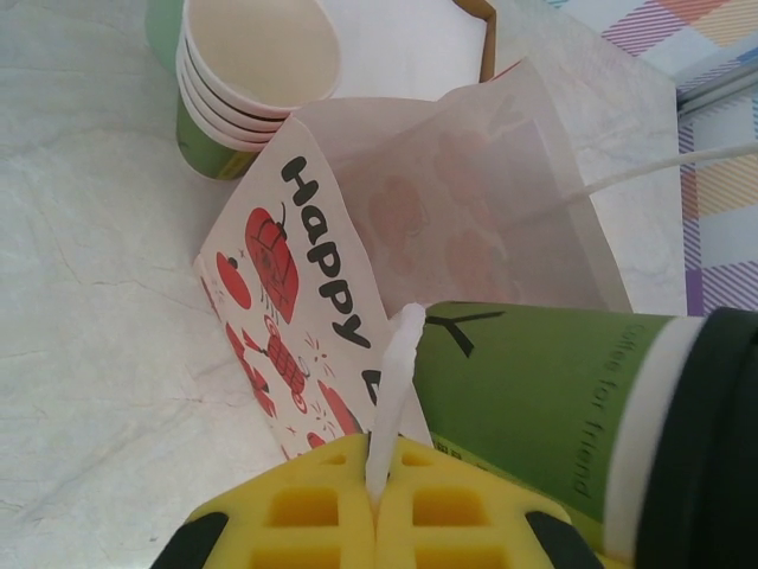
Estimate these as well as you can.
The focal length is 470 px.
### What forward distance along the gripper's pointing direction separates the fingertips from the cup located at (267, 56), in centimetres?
23.1

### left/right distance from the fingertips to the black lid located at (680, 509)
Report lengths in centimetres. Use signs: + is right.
6.0

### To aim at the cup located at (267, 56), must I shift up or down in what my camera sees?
up

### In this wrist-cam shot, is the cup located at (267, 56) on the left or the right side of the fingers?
left

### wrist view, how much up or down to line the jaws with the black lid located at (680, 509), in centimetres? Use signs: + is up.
-0.8

